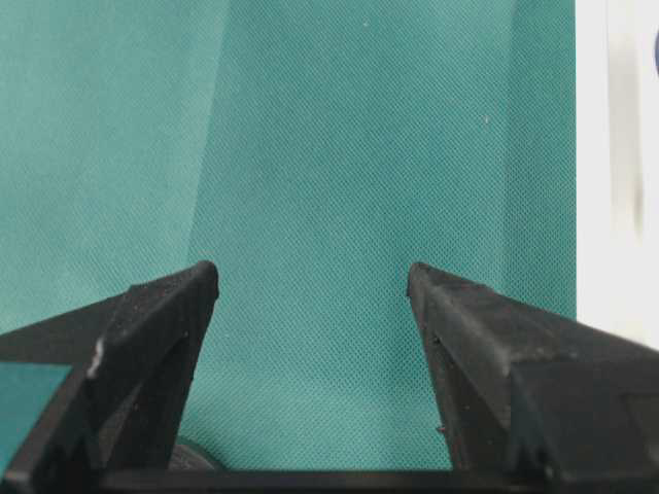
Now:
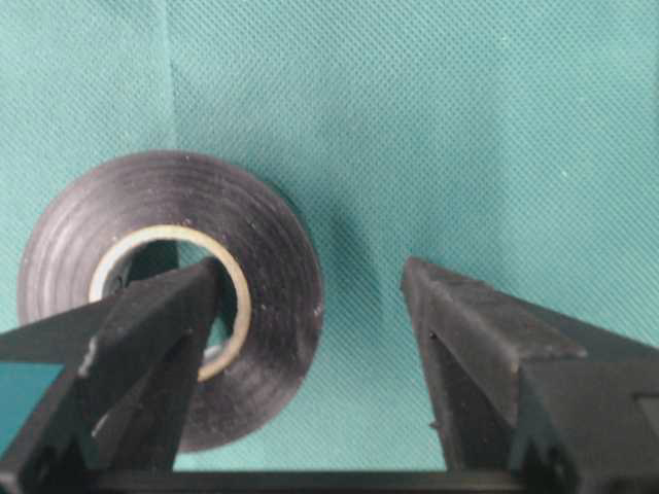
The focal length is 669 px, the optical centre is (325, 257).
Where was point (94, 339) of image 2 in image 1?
on the gripper
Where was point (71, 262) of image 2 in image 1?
out of view
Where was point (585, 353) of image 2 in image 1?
on the gripper
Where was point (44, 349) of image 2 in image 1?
on the gripper
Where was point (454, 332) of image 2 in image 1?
on the gripper
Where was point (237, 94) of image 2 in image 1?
[210, 397]
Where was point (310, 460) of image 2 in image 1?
out of view
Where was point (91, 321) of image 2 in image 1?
on the gripper
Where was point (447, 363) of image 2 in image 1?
on the gripper
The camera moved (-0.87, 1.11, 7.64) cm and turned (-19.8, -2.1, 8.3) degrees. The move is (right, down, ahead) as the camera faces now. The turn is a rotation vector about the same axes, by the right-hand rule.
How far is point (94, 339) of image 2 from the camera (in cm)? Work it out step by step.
Same point in image 1: it moves with the camera, so can't triangulate
Depth by eye ≈ 9.8 cm
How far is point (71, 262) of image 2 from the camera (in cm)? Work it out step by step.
Same point in image 1: out of view, so can't triangulate
Depth by eye ≈ 15.1 cm
